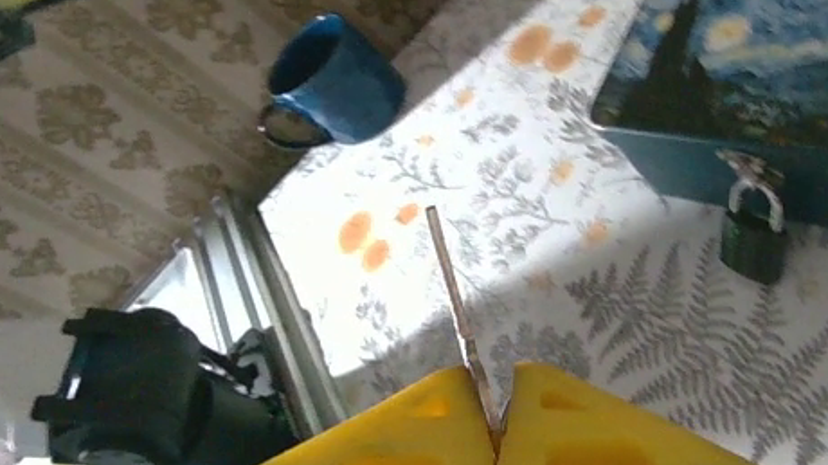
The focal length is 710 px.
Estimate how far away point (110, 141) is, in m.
0.659
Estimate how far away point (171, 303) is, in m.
0.658
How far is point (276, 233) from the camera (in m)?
0.626
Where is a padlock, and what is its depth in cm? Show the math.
Position in the image: (753, 251)
Endpoints: (724, 225), (785, 232)
Size in the image = √((785 − 724)² + (232 − 225)²) = 61 px
Actual size ≈ 2.8 cm
Distance from the camera = focal length × actual size ÷ size in the image = 710 × 2.8 ÷ 61 = 32.6 cm
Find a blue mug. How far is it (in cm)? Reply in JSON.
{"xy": [328, 76], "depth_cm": 56.3}
